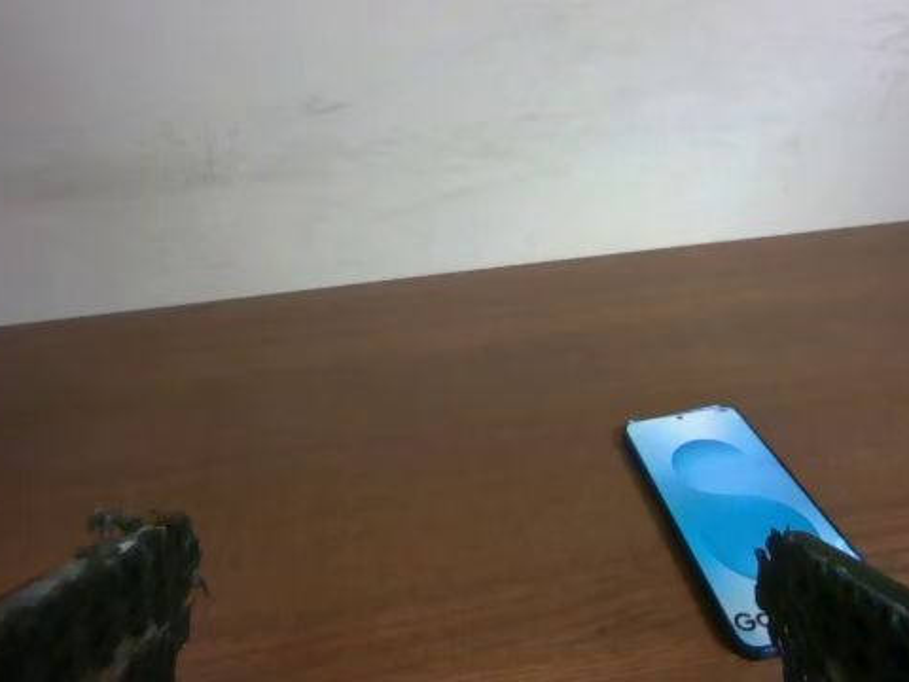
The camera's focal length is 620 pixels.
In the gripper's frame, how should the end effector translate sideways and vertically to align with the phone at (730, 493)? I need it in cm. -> 12.8 cm right, 14.5 cm down
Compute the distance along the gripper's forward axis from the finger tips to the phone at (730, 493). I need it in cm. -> around 18.8 cm
